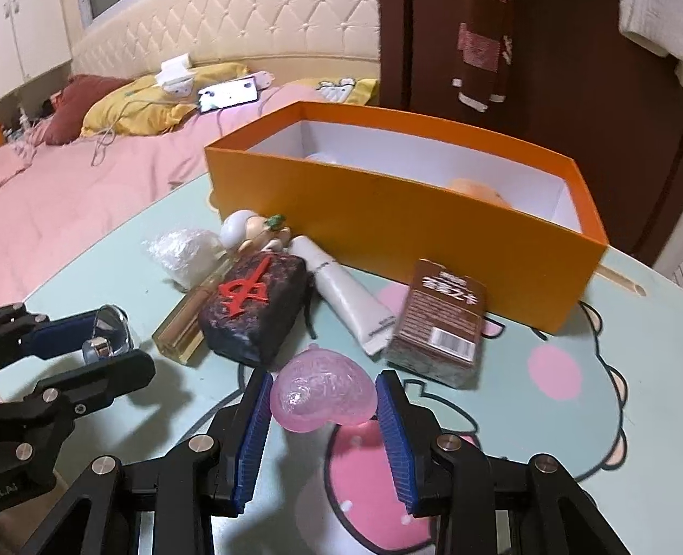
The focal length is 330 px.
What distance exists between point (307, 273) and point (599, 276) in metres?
0.218

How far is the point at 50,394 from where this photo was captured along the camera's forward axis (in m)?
0.076

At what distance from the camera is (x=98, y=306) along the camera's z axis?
0.179m

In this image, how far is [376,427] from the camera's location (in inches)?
5.06

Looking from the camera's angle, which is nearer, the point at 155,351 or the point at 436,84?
the point at 155,351

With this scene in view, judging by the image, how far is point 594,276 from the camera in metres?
0.199

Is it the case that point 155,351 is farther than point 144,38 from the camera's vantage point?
No

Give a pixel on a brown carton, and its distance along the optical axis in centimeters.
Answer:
(440, 322), 14.3 centimeters

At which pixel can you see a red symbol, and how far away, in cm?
(245, 289), 15.0 cm

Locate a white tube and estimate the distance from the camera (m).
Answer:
(350, 295), 0.167 m

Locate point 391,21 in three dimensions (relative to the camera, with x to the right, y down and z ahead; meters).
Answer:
(0.120, -0.562, 0.567)

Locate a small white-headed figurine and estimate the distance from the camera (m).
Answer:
(250, 230), 0.182 m

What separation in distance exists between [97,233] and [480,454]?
516 millimetres

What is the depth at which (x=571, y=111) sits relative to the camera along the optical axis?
50.7cm

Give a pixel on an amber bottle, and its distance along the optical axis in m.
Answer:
[188,322], 0.151 m

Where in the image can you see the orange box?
(410, 214)

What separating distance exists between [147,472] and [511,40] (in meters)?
0.749

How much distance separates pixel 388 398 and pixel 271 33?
0.956 m

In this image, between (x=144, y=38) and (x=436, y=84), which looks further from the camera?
(x=144, y=38)

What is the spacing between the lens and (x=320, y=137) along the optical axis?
281mm

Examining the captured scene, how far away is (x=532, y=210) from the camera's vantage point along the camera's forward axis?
235 mm

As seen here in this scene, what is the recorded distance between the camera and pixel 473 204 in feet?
0.452

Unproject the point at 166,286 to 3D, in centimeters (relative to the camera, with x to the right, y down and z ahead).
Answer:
(-11.1, 0.4, 19.2)
